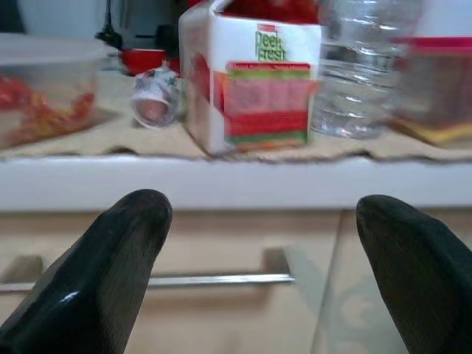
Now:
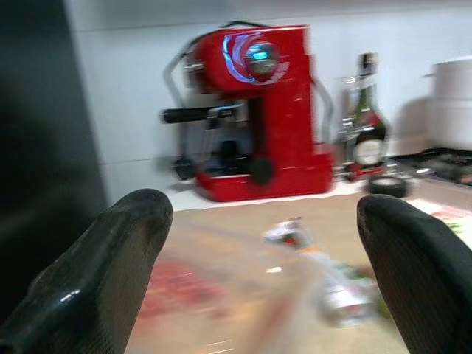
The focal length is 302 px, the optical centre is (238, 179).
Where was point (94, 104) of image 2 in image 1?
out of view
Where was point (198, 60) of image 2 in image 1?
out of view
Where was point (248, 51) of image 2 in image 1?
out of view
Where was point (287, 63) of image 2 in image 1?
out of view
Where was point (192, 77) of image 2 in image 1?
out of view
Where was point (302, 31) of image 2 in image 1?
out of view
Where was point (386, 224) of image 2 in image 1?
on the gripper
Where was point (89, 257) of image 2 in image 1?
on the gripper
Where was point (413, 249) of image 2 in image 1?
on the gripper
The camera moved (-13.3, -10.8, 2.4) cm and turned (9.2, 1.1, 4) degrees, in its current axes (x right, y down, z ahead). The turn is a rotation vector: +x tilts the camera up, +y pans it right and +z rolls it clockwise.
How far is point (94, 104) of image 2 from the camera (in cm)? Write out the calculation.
Same point in image 1: out of view, so can't triangulate
Depth ≈ 62.8 cm
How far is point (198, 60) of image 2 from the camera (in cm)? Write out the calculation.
Same point in image 1: out of view, so can't triangulate
Depth ≈ 49.3 cm
